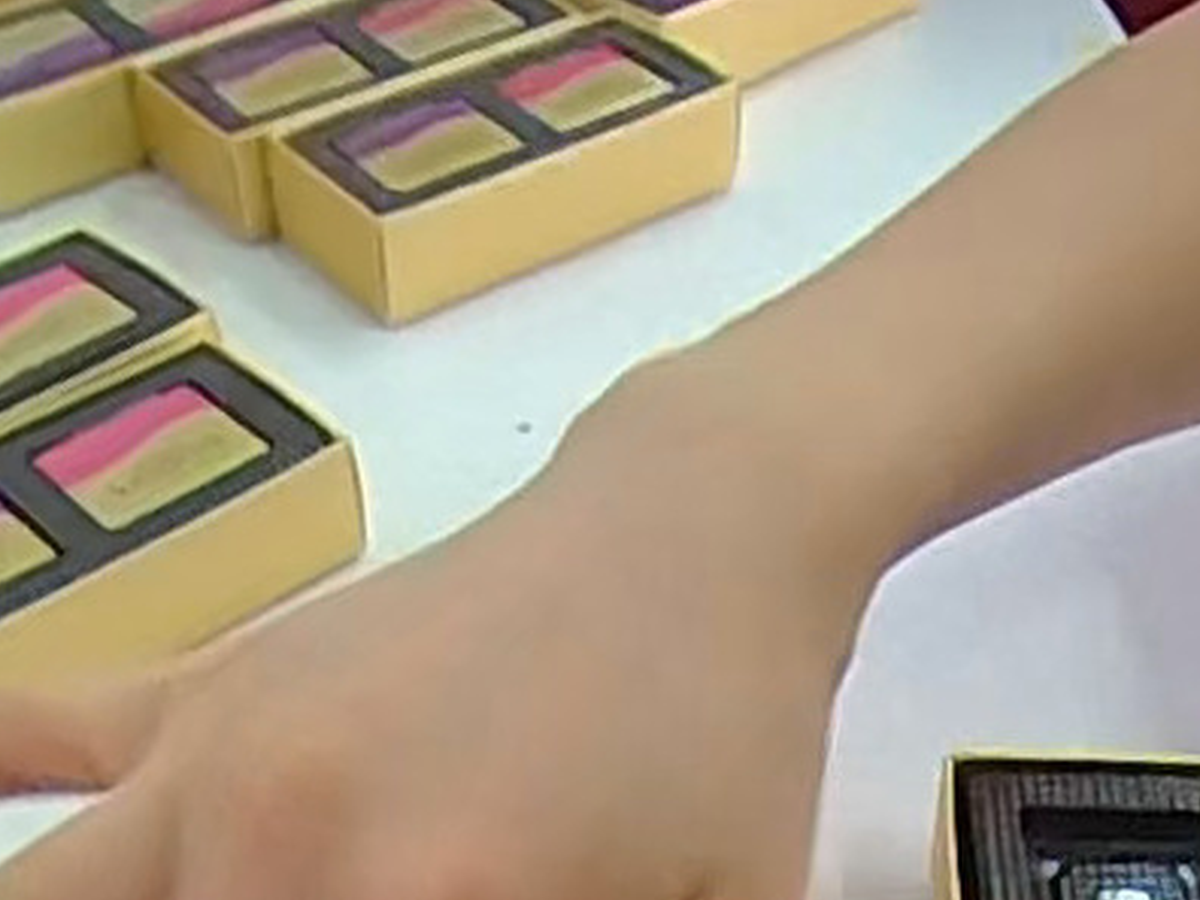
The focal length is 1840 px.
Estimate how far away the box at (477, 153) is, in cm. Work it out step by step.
Opposite edges: (294, 252), (728, 80)
True size: about 12.5 cm
Size in the image = sqrt((728 - 294)^2 + (252 - 80)^2) = 467 px
Depth = focal length * true size / size in the image = 1840 * 12.5 / 467 = 49.3 cm
